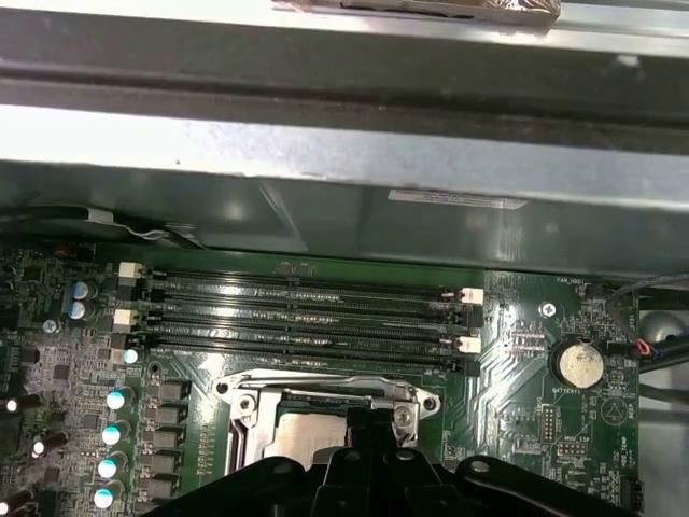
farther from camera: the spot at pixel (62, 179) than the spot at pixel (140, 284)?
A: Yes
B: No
B: No
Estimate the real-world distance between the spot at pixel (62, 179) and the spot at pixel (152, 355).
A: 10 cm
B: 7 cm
A: 10 cm
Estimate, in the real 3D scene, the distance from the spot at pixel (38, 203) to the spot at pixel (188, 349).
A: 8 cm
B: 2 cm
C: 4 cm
A: 8 cm
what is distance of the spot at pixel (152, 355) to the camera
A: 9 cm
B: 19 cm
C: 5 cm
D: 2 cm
B: 19 cm
